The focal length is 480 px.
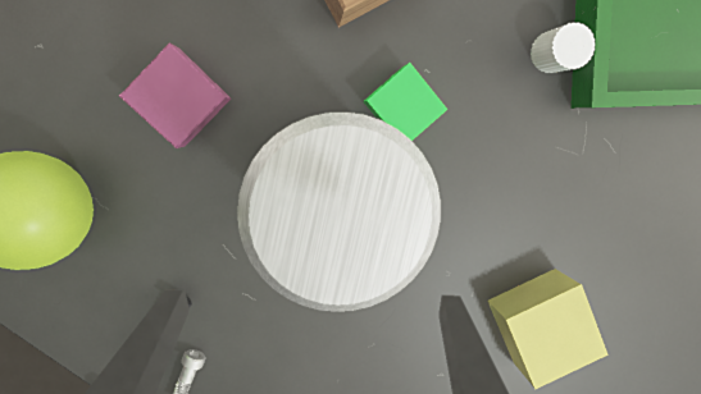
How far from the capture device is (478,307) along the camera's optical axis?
294mm

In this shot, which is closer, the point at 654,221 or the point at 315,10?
the point at 315,10

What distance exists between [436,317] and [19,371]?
656mm

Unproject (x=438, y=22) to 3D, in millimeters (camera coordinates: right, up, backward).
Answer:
(48, 95, -265)

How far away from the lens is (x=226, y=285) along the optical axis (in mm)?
278

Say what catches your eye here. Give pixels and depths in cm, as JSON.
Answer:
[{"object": "ball", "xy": [21, 210], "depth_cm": 21.0}, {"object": "cap", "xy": [563, 49], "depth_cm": 24.8}, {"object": "bolt", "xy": [187, 375], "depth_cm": 27.4}, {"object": "can", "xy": [338, 211], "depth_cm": 15.2}, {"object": "block", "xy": [405, 102], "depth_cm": 25.1}]

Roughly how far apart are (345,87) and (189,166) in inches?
3.78

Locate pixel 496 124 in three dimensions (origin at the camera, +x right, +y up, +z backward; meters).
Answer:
(0.084, 0.041, -0.277)

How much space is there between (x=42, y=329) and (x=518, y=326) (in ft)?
0.874

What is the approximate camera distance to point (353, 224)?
0.503 feet

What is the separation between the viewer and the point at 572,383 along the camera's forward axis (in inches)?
12.13

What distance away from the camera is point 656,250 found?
0.978ft

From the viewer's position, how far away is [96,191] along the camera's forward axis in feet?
0.864

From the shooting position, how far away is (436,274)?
28.8 centimetres

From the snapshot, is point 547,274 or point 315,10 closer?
point 315,10

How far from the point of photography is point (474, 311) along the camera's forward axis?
0.294 m

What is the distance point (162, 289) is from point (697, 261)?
32.7cm
